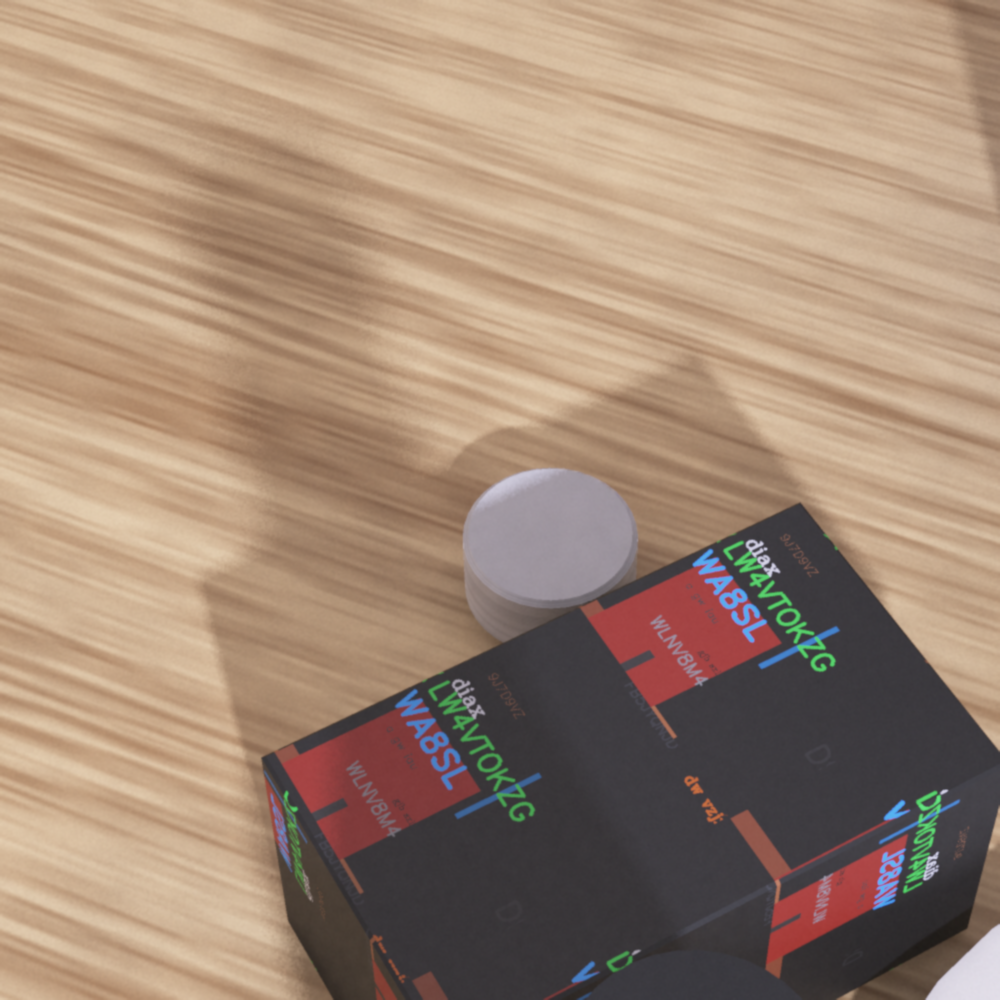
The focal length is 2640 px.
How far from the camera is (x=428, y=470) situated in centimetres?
63.4

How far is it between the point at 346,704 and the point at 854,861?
0.14 m

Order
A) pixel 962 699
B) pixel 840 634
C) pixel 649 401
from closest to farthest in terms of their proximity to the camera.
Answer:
pixel 840 634, pixel 962 699, pixel 649 401

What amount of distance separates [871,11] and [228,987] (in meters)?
0.34

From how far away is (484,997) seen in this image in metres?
0.47

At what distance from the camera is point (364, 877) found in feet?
1.61

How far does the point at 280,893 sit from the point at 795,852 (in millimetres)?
127

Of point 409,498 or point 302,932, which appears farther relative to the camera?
point 409,498

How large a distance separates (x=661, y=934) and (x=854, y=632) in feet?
0.26

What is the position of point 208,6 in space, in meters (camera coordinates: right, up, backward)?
(-0.081, 0.137, -0.735)

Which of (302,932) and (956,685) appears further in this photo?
(956,685)

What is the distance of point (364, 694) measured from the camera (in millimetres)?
595

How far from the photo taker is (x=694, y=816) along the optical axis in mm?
498

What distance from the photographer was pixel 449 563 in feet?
2.02

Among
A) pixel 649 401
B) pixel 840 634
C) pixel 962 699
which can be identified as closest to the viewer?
pixel 840 634

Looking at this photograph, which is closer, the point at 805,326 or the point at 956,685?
the point at 956,685

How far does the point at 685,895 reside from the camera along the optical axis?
0.49m

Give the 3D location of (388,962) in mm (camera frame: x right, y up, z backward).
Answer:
(-20, -84, -480)

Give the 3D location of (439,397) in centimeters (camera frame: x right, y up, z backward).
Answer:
(-1.5, 2.5, -64.8)

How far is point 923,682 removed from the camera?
20.28 inches

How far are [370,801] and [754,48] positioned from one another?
11.83 inches

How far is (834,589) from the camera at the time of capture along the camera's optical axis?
52.9 centimetres

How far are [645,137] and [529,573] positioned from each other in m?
0.16
